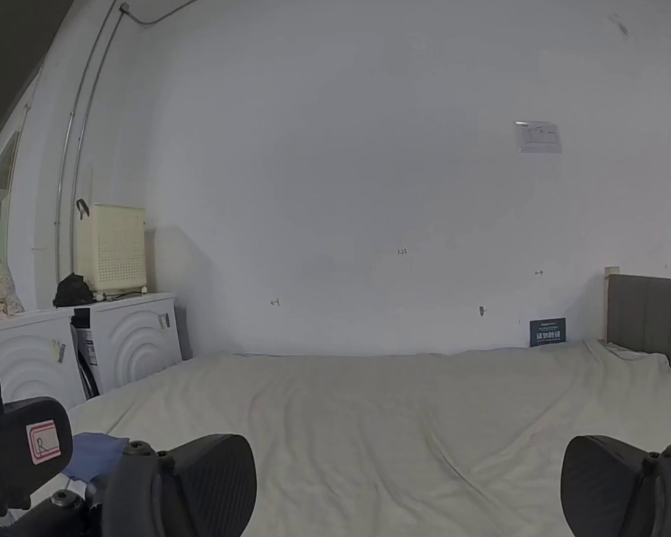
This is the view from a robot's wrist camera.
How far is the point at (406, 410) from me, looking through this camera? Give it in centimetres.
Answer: Roughly 76.5 cm.
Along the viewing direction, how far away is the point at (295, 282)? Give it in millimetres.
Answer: Depth: 1531 mm.
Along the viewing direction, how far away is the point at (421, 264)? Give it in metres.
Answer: About 1.341 m from the camera.
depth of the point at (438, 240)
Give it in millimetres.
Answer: The depth is 1317 mm.
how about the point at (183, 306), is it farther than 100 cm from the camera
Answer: yep
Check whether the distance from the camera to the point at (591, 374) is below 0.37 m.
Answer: nope
